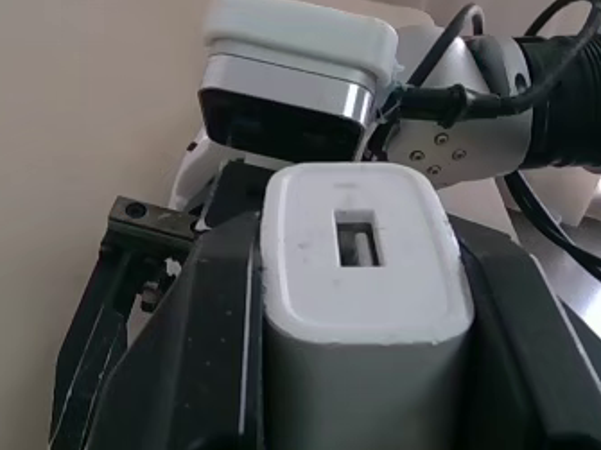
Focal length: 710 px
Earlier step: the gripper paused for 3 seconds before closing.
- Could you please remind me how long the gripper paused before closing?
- The gripper paused for 3 seconds before closing.
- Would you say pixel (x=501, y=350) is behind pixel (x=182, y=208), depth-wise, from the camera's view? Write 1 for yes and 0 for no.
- 0
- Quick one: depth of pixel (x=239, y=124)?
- 175 mm
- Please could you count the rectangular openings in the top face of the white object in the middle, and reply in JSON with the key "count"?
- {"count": 1}
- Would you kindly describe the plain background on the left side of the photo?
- The left side shows a plain beige surface.
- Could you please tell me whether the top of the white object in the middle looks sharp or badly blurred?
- The top of the white object looks fairly sharp, with its edges clearly visible.
